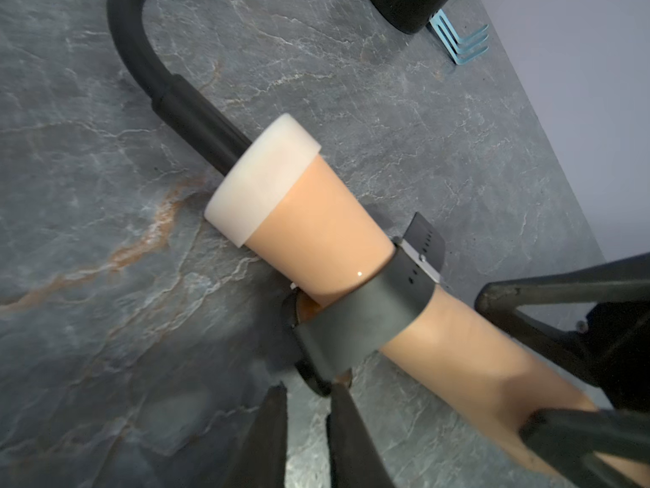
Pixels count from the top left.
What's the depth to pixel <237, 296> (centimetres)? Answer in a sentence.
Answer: Relative to the camera, pixel <237, 296> sits at a depth of 11.6cm.
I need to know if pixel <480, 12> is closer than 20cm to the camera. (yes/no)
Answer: No.
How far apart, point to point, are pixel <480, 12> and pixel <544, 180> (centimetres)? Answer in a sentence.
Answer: A string stretched from pixel <480, 12> to pixel <544, 180> would measure 31.7cm.
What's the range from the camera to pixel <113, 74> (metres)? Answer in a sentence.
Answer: The distance between the lens and pixel <113, 74> is 0.111m.
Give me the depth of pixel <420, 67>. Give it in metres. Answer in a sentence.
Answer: The estimated depth of pixel <420, 67> from the camera is 0.293m.
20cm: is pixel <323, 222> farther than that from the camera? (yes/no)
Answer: No.
